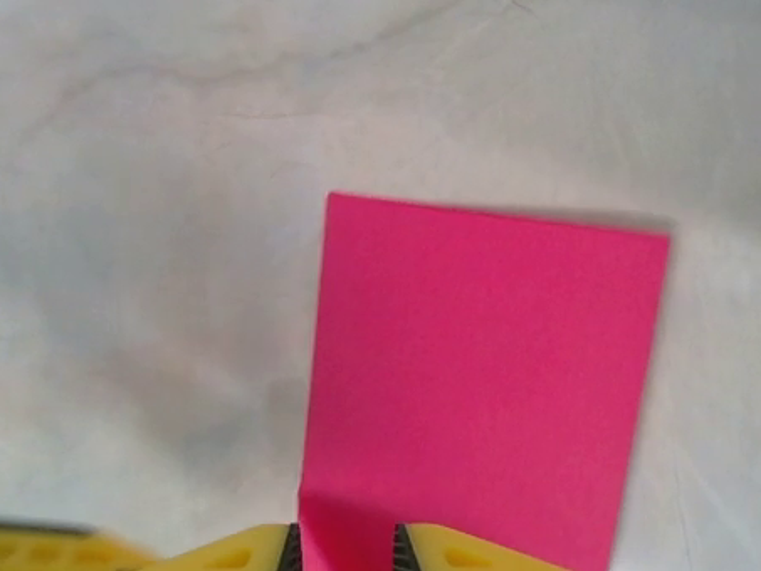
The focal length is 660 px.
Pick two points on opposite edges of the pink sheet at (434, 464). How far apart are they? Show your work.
Physical size ~ 9.4 cm
Edge pixels: (307, 449), (622, 487)
Size in the image = sqrt((622 - 307)**2 + (487 - 449)**2) = 317 px
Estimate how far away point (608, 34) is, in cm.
15.0
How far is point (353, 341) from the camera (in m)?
0.20
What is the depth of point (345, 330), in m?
0.20
